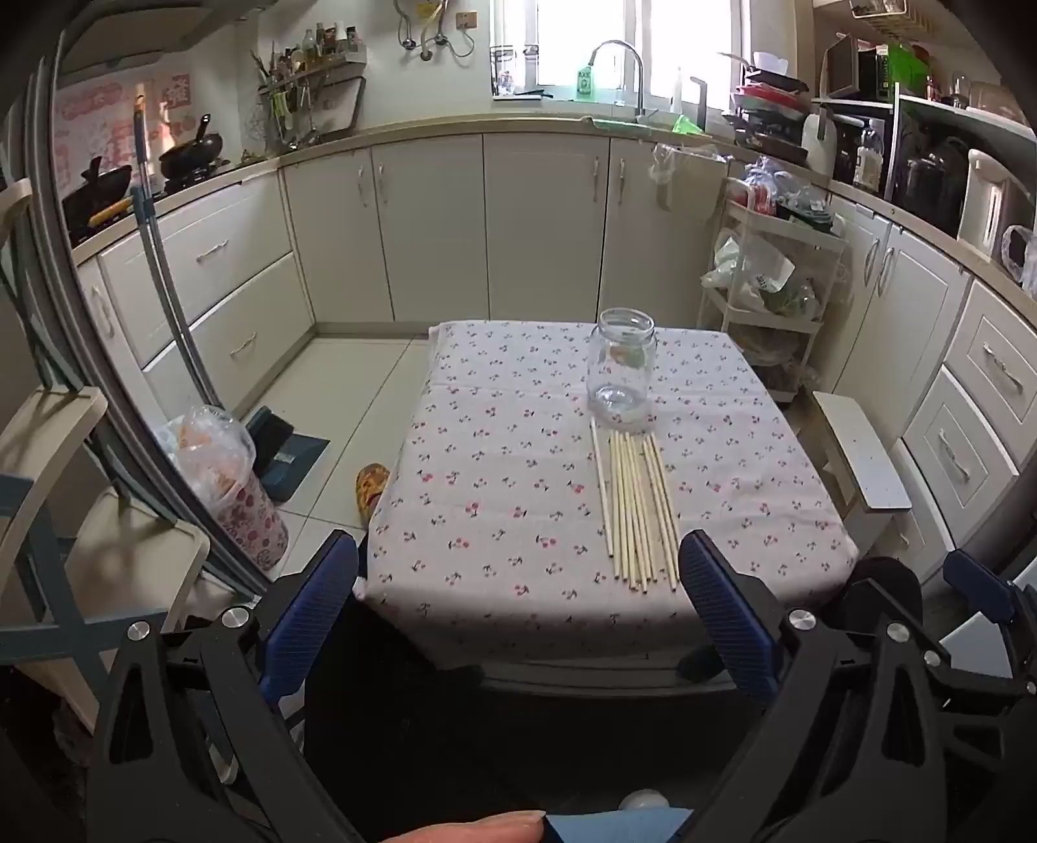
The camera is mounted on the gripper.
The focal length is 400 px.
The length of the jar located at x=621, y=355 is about 15cm.
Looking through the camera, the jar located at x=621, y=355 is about 45cm away.
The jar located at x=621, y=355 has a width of 8cm.
